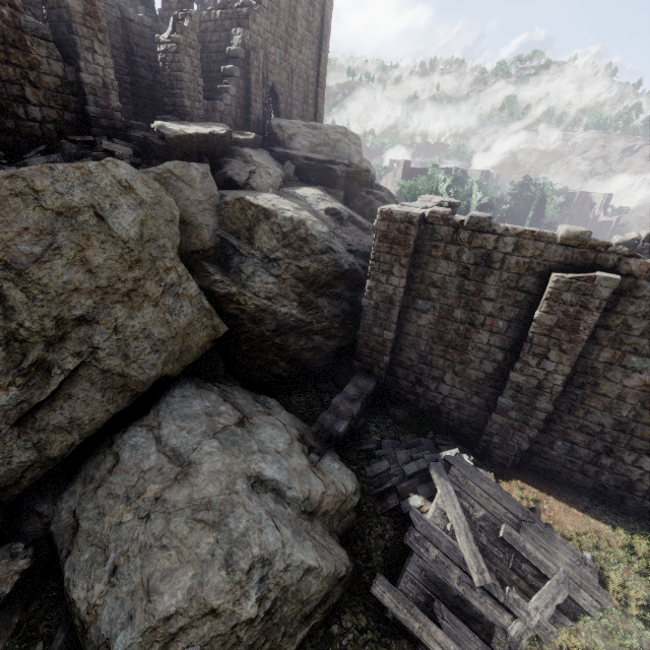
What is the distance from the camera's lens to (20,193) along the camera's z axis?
7.45m

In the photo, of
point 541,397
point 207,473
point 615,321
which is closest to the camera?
point 207,473

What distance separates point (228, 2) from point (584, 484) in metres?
27.8

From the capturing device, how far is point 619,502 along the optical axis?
10.0m

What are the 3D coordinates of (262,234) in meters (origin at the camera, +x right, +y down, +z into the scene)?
(-2.26, -3.29, 11.75)

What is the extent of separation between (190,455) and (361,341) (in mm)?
6853

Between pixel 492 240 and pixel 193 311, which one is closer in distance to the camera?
pixel 492 240

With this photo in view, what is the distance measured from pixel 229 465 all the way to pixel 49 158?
1093 cm

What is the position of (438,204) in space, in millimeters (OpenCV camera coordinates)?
(4366, -4640, 12531)

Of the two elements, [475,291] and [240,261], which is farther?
[240,261]

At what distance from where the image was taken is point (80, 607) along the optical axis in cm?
555

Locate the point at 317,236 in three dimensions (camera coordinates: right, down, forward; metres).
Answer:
(-0.28, -3.24, 11.86)

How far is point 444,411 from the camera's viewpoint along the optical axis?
11.9m

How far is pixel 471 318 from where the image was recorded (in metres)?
10.2

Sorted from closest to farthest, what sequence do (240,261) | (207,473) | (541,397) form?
1. (207,473)
2. (541,397)
3. (240,261)

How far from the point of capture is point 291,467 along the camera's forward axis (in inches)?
313

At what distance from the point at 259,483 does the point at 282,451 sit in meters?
1.26

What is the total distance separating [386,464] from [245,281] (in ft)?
24.8

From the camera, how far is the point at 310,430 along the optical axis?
31.3ft

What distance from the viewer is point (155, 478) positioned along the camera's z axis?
7.12 metres

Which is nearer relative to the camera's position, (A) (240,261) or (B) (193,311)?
(B) (193,311)

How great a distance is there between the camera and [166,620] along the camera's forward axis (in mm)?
5121

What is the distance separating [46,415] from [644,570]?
1505 cm
